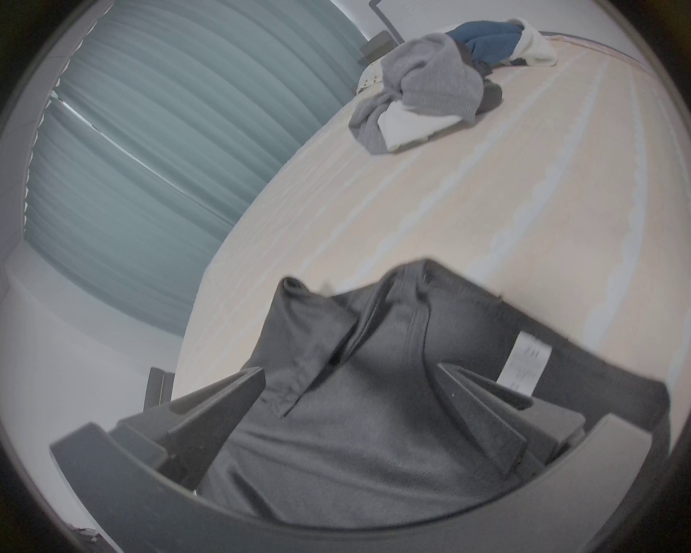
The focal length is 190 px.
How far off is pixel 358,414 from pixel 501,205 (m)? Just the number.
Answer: 0.180
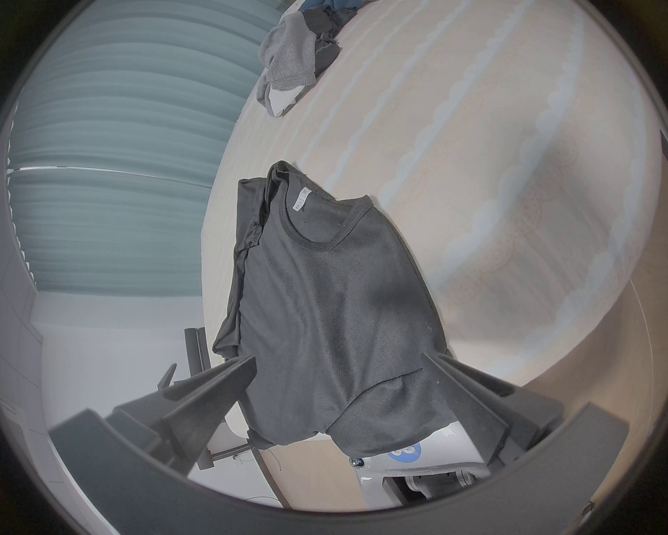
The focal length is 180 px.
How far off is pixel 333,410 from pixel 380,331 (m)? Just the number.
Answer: 0.111
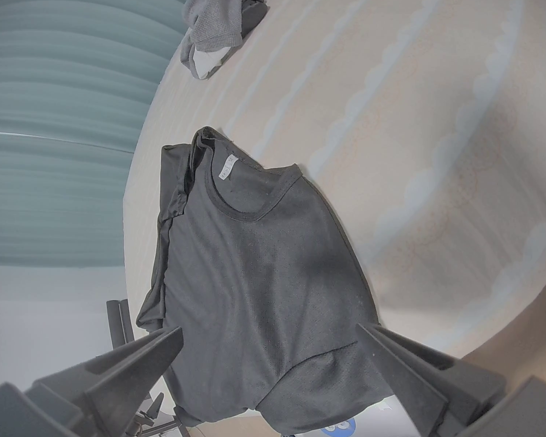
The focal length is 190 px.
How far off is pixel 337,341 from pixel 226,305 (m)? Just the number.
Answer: 0.137
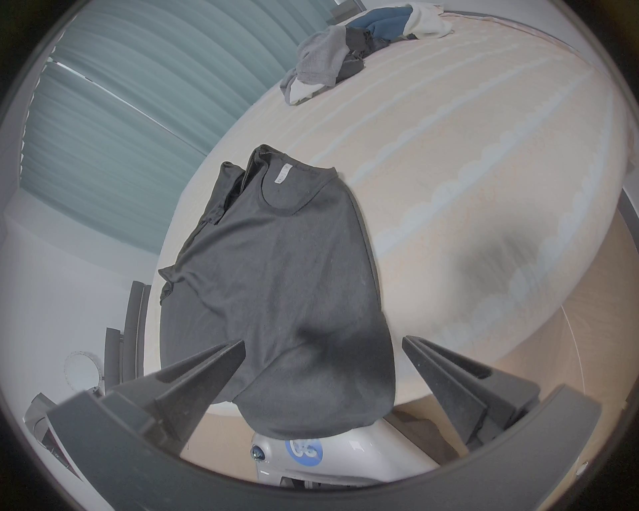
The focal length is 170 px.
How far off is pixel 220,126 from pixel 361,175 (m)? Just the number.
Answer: 1.656
